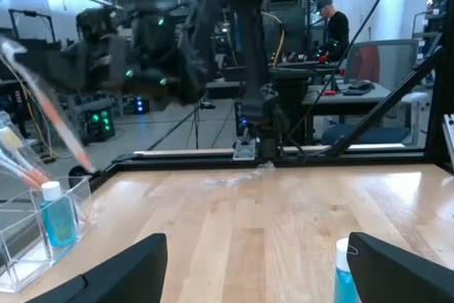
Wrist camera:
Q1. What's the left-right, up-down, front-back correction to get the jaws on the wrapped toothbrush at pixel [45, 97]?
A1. Left 23.4 cm, up 2.1 cm and forward 32.0 cm.

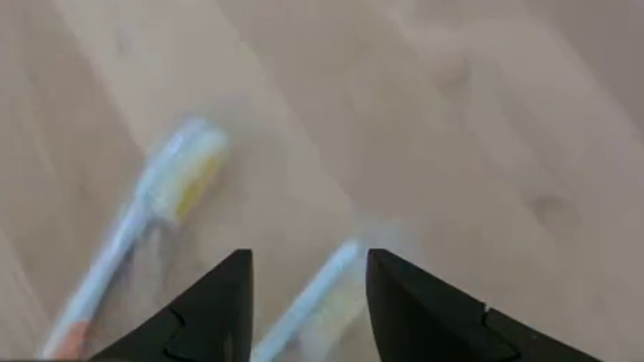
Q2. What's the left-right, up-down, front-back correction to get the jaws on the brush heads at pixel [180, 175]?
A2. Left 3.6 cm, up 1.0 cm and forward 3.6 cm.

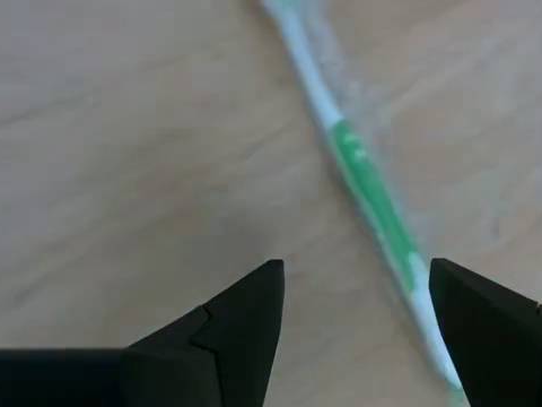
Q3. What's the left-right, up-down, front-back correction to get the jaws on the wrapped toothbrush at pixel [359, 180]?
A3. Right 0.3 cm, up 2.1 cm and forward 2.4 cm.

